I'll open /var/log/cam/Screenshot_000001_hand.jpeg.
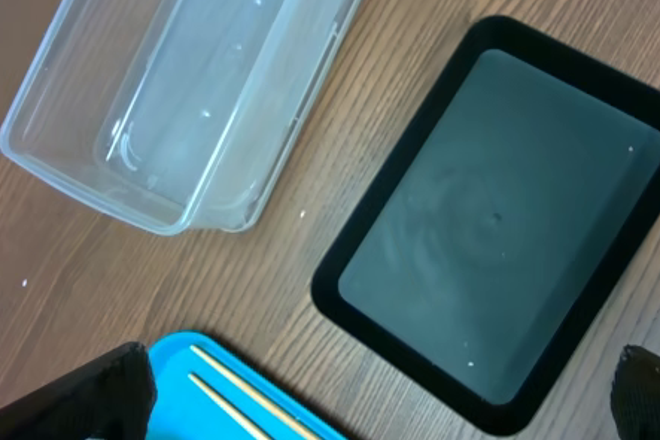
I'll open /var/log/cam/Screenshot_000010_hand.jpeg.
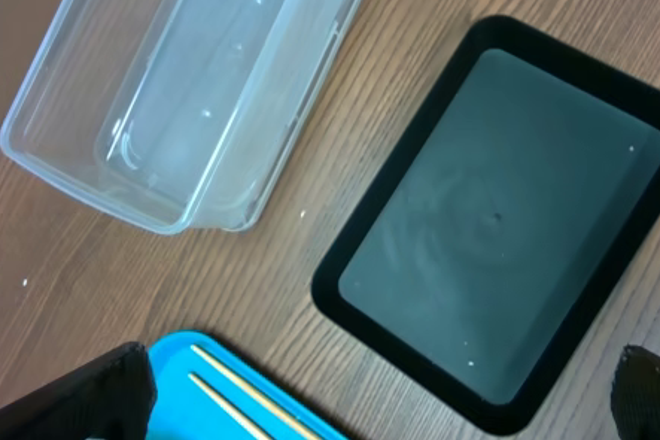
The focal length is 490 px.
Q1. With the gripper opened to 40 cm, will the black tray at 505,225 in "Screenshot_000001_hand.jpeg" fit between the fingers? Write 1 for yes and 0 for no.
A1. 1

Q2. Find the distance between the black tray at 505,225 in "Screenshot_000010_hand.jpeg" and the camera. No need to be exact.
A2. Close to 39 cm.

